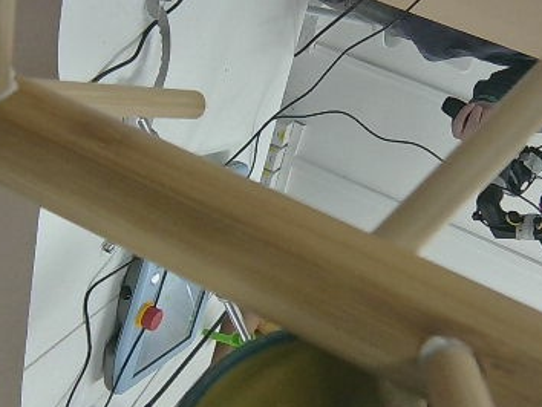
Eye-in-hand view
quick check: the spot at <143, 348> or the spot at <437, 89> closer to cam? The spot at <143, 348>
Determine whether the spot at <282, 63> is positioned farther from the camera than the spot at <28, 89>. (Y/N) Y
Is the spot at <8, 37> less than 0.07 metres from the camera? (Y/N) N
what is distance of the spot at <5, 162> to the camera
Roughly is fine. 0.15 metres
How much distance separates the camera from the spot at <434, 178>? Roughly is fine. 0.14 metres
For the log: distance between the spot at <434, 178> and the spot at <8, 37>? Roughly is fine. 0.09 metres
